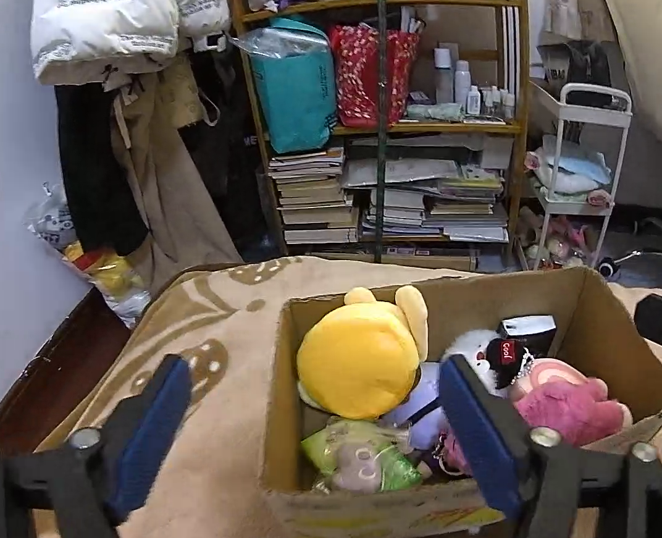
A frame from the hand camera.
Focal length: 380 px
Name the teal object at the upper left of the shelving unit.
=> A teal bag
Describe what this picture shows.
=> A gripper is held over a bed with a tan patterned blanket and an open cardboard box of colourful plush toys, with a cluttered shelving unit, hanging clothes and a white cart behind it.
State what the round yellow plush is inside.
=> The round yellow plush is in the open cardboard box.
Could you tell me how far apart the cardboard box located at [624, 344] and the lilac toy located at [420, 418] really are? Measure in cm.
=> 16.0 cm
